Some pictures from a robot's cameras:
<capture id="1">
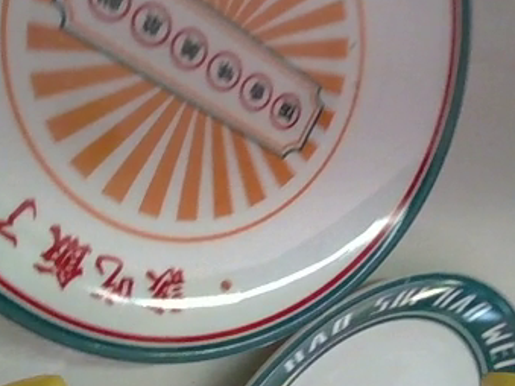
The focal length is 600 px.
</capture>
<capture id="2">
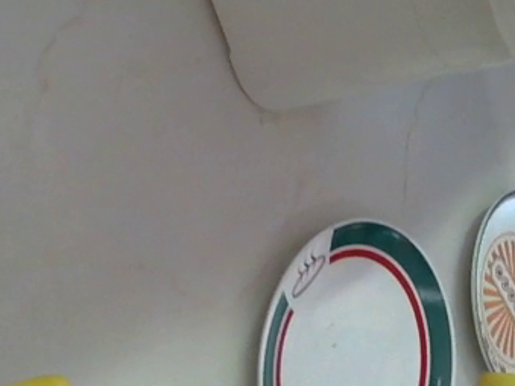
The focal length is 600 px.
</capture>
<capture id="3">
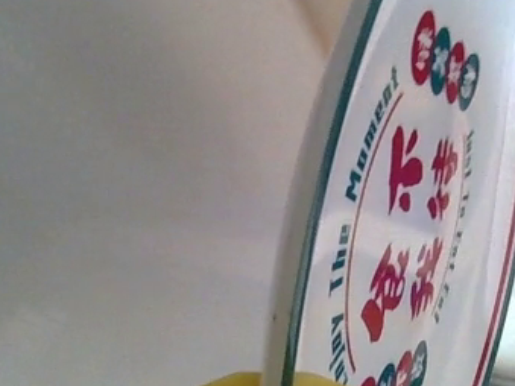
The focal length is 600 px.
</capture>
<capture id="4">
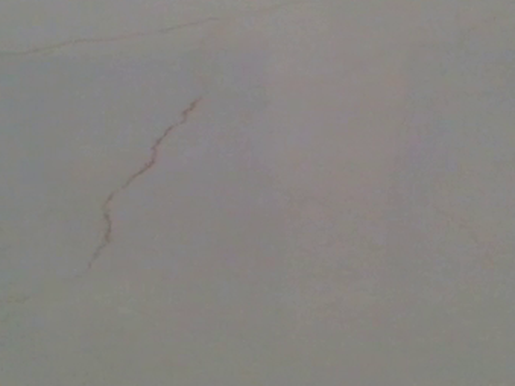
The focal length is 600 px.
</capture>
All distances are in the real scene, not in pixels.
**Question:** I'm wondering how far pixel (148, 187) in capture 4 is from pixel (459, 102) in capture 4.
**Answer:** About 13.4 cm.

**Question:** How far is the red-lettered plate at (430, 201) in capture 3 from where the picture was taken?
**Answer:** 15.9 cm from the camera.

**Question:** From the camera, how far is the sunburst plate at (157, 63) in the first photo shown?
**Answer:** I'd estimate 16.4 cm.

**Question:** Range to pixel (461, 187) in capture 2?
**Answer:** 48.4 cm from the camera.

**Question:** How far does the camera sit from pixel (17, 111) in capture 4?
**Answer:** Roughly 26.8 cm.

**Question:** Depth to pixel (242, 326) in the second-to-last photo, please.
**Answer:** About 29.9 cm.

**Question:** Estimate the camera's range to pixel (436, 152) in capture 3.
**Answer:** 15.4 cm.

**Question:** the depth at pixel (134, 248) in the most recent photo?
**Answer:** Maybe 21.0 cm.

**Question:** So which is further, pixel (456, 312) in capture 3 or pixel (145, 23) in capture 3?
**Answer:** I think pixel (145, 23) in capture 3.

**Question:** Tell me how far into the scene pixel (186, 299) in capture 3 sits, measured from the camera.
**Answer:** Estimated at 26.0 cm.

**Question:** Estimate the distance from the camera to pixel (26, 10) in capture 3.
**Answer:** Roughly 18.3 cm.

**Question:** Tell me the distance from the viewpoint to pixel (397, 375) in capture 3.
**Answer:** Estimated at 16.3 cm.

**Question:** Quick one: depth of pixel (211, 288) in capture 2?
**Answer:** About 32.1 cm.

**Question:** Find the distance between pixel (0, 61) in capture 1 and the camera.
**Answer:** 14.3 cm or so.

